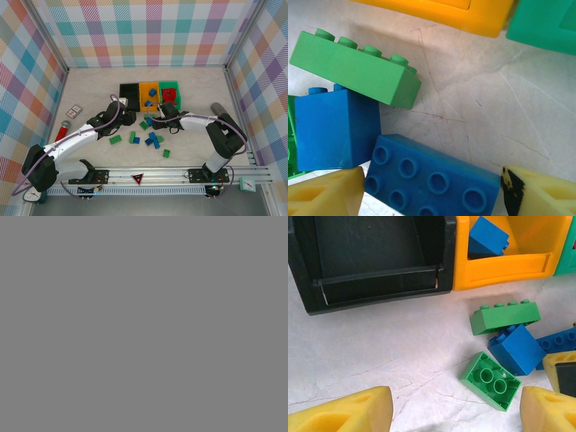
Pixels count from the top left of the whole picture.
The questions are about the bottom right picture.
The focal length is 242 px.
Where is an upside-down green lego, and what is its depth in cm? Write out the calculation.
Location: (491, 380)
Endpoints: (468, 363), (513, 399)
Size in the image = √((513 − 468)² + (399 − 363)²) = 58 px
True size ≈ 5.1 cm
Depth = focal length × true size ÷ size in the image = 242 × 5.1 ÷ 58 = 21.3 cm
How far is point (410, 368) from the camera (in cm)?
22.1
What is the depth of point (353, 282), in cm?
18.4
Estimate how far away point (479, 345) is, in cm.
24.8
